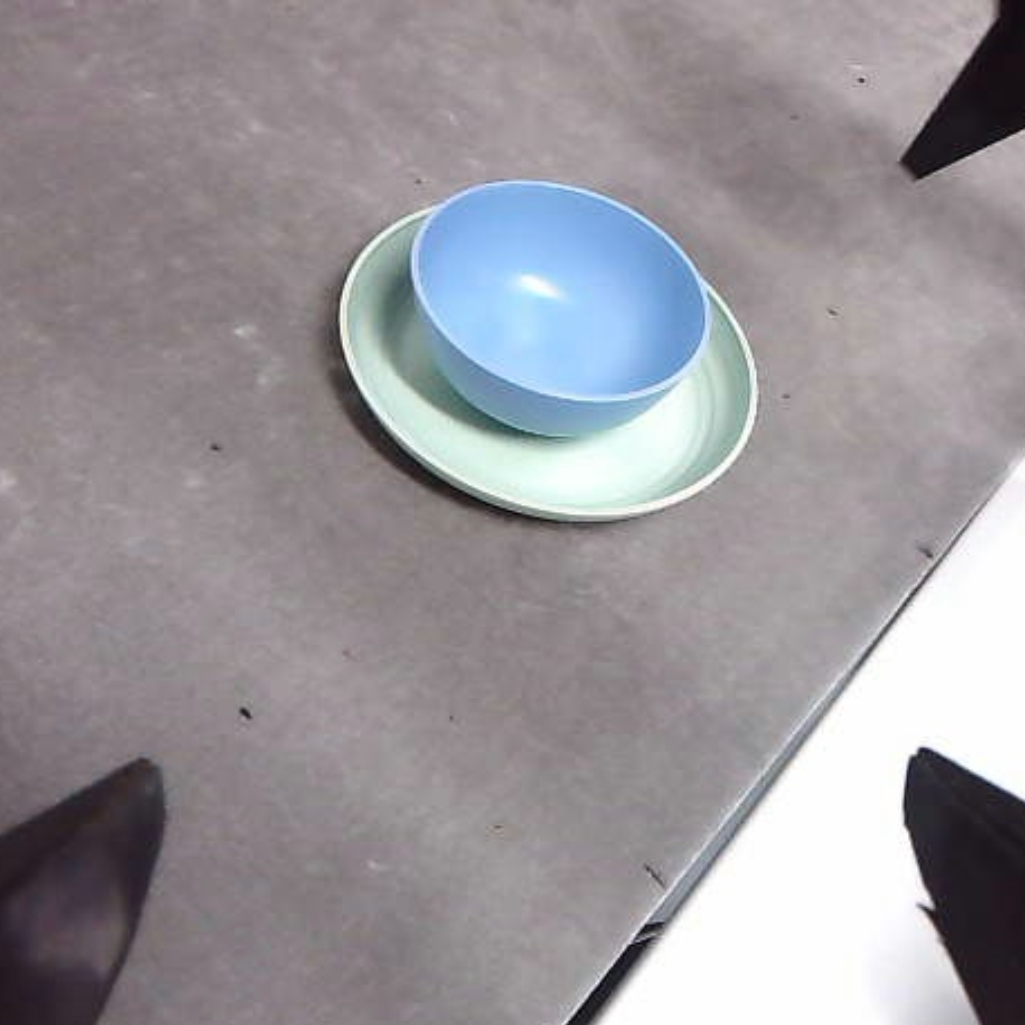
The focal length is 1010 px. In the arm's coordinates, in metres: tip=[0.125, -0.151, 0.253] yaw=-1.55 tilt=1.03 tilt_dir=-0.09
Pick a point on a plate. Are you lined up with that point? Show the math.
Plate: pixel (692, 450)
Where the gripper would land if lowered vertically: below the picture
Offset right in the picture ~ 0.116 m
Offset up in the picture ~ 0.277 m
Picture right, in the arm's axes = (cos(yaw), sin(yaw)) = (cos(-1.55), sin(-1.55)) = (0.021, -1.000)
Picture up, in the arm's axes = (-sin(yaw), cos(yaw)) = (1.000, 0.021)
Move = offset right * picture right + offset up * picture up = 0.116 * (0.021, -1.000) + 0.277 * (1.000, 0.021) = (0.279, -0.110) m
Target = tip + move = (0.125, -0.151) + (0.279, -0.110) = (0.404, -0.261) m
Distance to move = sqrt(0.279**2 + (-0.110)**2) = 0.300 m
Lined up (within 0.02 m)? 0.300 >= 0.02, so no
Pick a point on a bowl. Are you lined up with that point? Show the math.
Bowl: pixel (560, 301)
Where the gripper would land if lowered vertically: below the picture
Offset right in the picture ~ 0.051 m
Offset up in the picture ~ 0.360 m
Picture right, in the arm's axes = (cos(yaw), sin(yaw)) = (cos(-1.55), sin(-1.55)) = (0.021, -1.000)
Picture up, in the arm's axes = (-sin(yaw), cos(yaw)) = (1.000, 0.021)
Move = offset right * picture right + offset up * picture up = 0.051 * (0.021, -1.000) + 0.360 * (1.000, 0.021) = (0.361, -0.043) m
Target = tip + move = (0.125, -0.151) + (0.361, -0.043) = (0.486, -0.194) m
Distance to move = sqrt(0.361**2 + (-0.043)**2) = 0.364 m
Lined up (within 0.02 m)? 0.364 >= 0.02, so no
